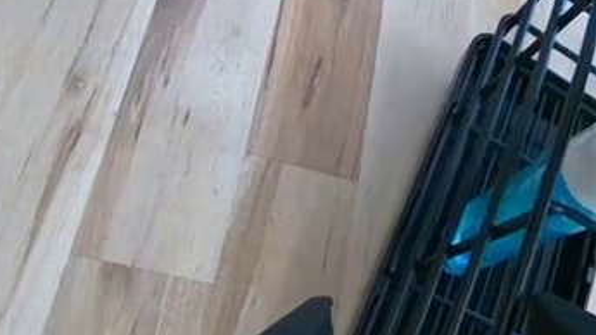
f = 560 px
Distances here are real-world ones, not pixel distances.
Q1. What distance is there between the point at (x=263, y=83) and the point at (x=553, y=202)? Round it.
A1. Approx. 12 centimetres

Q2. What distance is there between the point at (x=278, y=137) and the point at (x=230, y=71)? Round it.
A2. Approx. 3 centimetres

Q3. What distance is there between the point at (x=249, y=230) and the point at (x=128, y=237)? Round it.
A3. Approx. 4 centimetres

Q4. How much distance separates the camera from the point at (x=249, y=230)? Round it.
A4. Approx. 20 centimetres

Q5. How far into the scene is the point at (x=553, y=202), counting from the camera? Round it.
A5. Approx. 13 centimetres

